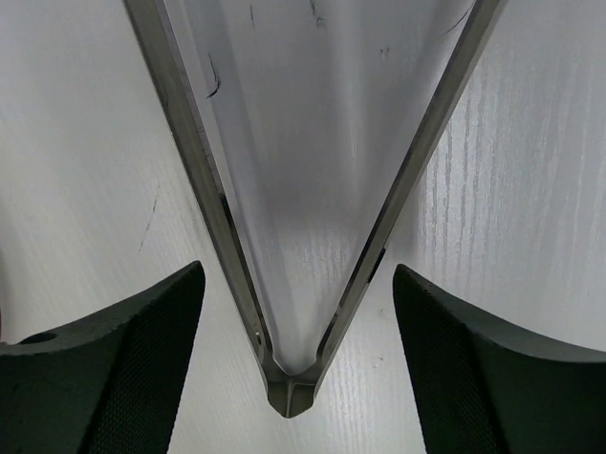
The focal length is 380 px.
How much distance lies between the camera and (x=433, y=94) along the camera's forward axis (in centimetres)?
12.7

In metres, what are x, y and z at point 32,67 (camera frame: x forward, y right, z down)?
(0.137, -0.100, -0.059)

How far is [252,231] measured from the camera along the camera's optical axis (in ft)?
0.52

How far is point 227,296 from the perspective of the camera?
17.5 cm

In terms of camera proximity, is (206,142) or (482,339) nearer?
(482,339)

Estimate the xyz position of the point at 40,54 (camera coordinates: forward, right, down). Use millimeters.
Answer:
(135, -95, -63)

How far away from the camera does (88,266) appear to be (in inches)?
6.94

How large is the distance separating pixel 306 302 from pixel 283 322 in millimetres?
17

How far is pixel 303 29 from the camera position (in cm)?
12.2

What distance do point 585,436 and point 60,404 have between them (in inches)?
3.23

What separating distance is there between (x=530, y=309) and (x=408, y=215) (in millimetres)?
70

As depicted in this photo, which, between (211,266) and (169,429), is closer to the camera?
(169,429)

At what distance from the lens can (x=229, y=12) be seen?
0.12m

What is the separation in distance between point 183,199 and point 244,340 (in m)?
0.08

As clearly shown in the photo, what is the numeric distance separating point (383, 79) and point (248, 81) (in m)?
0.05

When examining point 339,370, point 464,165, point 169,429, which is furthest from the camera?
point 339,370

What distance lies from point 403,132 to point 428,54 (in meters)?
0.03

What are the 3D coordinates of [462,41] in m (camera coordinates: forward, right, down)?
(0.118, 0.051, -0.059)

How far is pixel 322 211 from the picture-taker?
0.15 meters

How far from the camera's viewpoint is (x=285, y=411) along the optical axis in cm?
20.4

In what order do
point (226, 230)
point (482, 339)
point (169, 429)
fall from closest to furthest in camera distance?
point (482, 339) < point (169, 429) < point (226, 230)

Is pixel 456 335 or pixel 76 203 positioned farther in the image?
pixel 76 203

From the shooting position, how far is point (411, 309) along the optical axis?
12.7 centimetres
